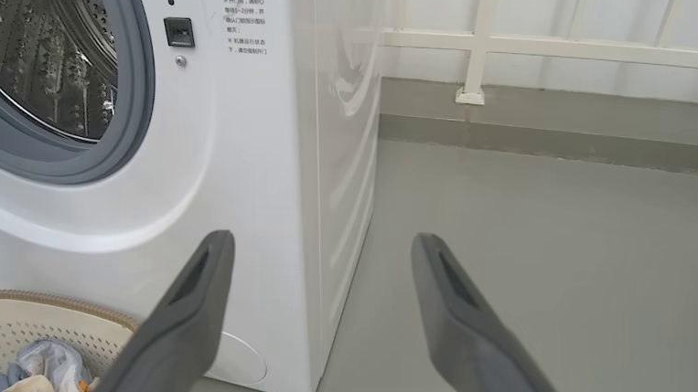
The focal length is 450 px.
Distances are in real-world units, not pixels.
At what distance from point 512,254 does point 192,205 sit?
1.929ft

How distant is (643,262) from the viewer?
792 mm

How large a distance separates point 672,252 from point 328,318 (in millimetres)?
622

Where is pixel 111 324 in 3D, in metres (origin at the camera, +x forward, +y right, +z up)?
(0.507, -0.272, -0.148)

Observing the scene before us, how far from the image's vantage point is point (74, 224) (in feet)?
1.549

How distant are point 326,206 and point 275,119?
0.149 metres

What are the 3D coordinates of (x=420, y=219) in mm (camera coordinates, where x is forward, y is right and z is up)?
(877, 130, -44)

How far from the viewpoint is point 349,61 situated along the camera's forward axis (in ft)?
1.482

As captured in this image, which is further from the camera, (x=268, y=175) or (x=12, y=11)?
(x=12, y=11)

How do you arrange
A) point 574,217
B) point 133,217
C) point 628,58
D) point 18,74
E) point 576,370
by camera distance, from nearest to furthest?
point 133,217, point 18,74, point 576,370, point 574,217, point 628,58

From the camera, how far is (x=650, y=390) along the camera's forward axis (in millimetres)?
598

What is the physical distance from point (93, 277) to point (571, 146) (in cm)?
99.4

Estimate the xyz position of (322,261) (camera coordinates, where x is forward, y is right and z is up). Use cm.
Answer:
(47.4, -2.9, -6.8)

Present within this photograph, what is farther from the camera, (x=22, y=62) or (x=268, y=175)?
(x=22, y=62)

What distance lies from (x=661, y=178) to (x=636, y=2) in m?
0.375

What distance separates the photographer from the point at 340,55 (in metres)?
0.415

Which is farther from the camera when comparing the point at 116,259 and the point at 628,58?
the point at 628,58

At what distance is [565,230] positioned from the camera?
860 millimetres

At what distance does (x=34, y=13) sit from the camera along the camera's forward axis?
53.2 centimetres

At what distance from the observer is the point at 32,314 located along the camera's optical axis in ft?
1.737

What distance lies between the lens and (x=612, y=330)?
2.214ft

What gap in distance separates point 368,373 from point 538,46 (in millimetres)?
826

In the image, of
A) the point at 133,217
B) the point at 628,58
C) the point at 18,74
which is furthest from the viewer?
the point at 628,58
